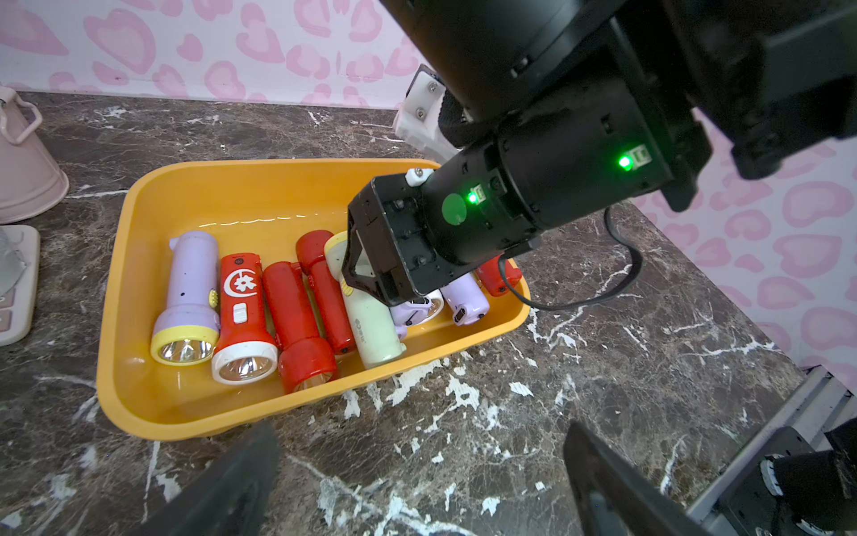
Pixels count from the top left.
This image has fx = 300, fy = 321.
Is the gripper going to be short of the flashlights seen at 291,315 even after moving 3 inches in the direction it points?
=> Yep.
Tell me which way, left or right, the TCP should go for the lilac flashlight seen at 192,288. Answer in a sentence.
=> In this image, the lilac flashlight seen at 192,288 sits on the gripper's left.
Sideways, where's the white crescent seen at 228,284 compared to the fingertips? I need it in inches. Answer in a sentence.
=> Measured left/right from the fingertips, the white crescent seen at 228,284 sits 6.8 inches to the left.
How far left/right must the TCP travel to sit in line with the flashlights seen at 291,315? I need it in inches. Answer in a sentence.
=> The lateral offset of the flashlights seen at 291,315 from the gripper fingertips is 4.5 inches to the left.
Need the left-right offset of the pale green flashlight seen at 371,325 wrt the fingertips. I need it in inches. Answer in a sentence.
=> To be in line with the pale green flashlight seen at 371,325, the fingertips should slide 1.6 inches to the left.
Looking at this photo, what's the depth of the pale green flashlight seen at 371,325? I need it in inches. Answer in a sentence.
=> Judging by eye, the pale green flashlight seen at 371,325 is 9.9 inches from the camera.
